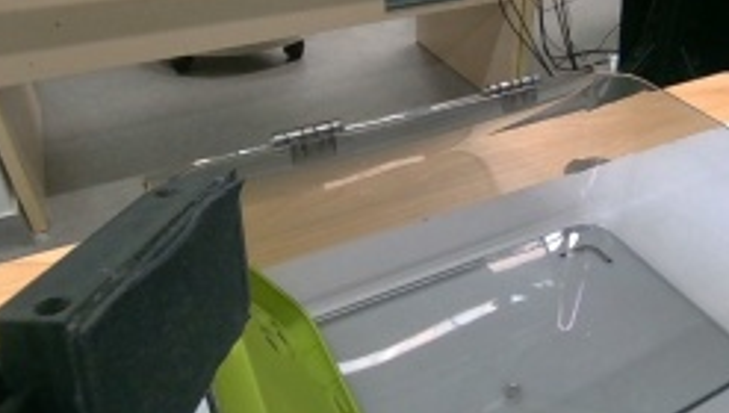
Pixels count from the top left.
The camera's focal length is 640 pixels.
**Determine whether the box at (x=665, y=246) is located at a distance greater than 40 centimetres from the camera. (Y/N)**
N.

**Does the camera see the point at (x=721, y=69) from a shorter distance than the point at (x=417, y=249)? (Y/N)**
N.

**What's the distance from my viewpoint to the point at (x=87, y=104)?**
190 centimetres.

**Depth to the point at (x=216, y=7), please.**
131 centimetres.

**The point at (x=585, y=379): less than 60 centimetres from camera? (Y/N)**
Y.

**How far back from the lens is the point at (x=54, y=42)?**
125 centimetres.

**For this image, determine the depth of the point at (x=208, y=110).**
185 centimetres.

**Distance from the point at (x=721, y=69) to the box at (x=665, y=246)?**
135 centimetres.

